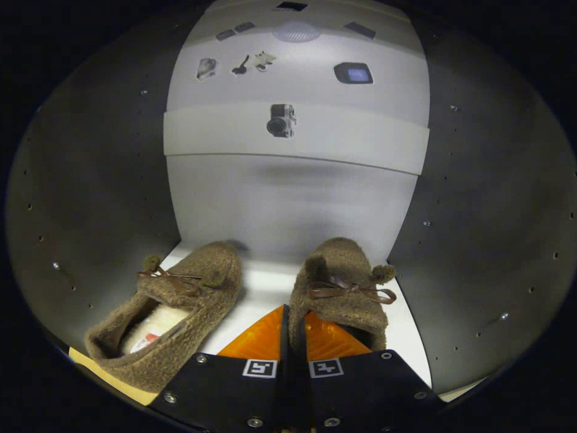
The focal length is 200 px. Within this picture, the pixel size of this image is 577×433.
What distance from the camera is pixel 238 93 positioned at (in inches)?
7.38

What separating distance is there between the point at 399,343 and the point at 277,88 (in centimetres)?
34.7

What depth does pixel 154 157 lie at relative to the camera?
0.674ft

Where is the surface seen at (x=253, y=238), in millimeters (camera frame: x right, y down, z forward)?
(-49, 36, 279)

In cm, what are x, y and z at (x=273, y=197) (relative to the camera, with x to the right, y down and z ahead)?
(-1.9, -2.7, 24.6)

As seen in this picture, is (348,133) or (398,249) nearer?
(348,133)

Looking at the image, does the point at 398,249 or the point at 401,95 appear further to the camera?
the point at 398,249

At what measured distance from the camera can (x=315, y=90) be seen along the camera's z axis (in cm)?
18.2

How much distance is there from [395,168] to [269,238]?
19.7 centimetres

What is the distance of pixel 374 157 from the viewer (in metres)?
0.21

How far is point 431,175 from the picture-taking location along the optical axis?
185mm

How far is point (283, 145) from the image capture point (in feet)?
0.71

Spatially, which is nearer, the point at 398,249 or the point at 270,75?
the point at 270,75

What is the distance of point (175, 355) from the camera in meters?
0.09

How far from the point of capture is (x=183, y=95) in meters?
0.18

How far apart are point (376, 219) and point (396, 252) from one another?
6.7cm

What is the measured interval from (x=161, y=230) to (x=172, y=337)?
0.660ft

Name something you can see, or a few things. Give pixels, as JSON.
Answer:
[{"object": "shoe cabinet", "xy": [96, 198]}, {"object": "small red-and-white tag", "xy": [145, 342]}]
